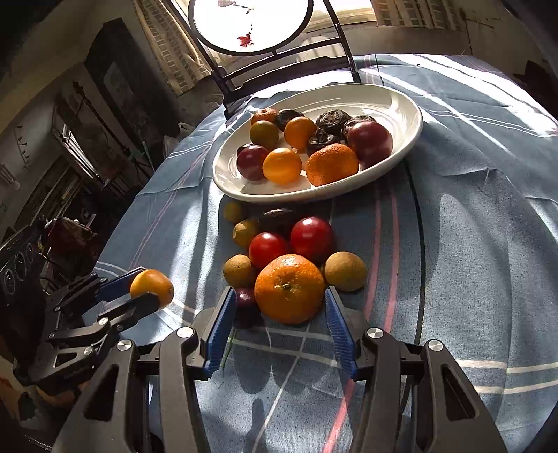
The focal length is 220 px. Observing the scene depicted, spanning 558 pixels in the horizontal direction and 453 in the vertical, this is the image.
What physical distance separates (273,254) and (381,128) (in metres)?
0.14

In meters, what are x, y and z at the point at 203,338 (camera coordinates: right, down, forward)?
(-0.031, 0.041, 0.076)

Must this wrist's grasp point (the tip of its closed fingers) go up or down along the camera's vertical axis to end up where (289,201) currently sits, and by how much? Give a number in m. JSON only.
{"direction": "up", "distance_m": 0.064}

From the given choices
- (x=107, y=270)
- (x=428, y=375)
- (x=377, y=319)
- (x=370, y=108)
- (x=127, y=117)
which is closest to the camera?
(x=428, y=375)

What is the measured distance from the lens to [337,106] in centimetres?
26.9

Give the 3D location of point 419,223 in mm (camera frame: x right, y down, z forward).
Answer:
(102, -11, 134)

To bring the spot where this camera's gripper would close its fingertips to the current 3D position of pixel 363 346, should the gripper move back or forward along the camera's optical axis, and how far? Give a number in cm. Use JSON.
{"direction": "back", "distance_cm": 5.7}

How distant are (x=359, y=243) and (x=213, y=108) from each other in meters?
1.28

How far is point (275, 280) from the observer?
12.1 centimetres

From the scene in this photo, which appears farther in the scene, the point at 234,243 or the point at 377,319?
the point at 234,243

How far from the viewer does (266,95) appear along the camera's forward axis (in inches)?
19.11

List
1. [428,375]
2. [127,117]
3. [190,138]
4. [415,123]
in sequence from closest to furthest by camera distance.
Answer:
[428,375] → [415,123] → [190,138] → [127,117]

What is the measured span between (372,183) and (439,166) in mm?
71

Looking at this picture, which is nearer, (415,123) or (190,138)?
(415,123)

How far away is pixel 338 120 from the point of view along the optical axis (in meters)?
0.21

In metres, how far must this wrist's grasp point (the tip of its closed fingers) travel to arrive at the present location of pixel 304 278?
0.02

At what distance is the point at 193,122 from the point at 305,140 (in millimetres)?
1490

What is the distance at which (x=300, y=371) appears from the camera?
111 mm

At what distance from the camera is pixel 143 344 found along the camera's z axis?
160 millimetres

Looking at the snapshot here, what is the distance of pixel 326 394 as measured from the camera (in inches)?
3.79

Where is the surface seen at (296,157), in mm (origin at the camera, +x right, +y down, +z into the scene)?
(15, -75, 192)

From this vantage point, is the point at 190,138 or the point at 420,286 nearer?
the point at 420,286

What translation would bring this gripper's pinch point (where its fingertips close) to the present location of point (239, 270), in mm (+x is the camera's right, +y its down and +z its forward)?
(-32, -12, 26)

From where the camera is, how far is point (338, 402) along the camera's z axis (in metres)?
0.09

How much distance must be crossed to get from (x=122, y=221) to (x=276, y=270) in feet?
1.46

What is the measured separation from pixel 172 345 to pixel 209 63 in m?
0.65

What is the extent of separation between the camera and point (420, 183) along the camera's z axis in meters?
0.14
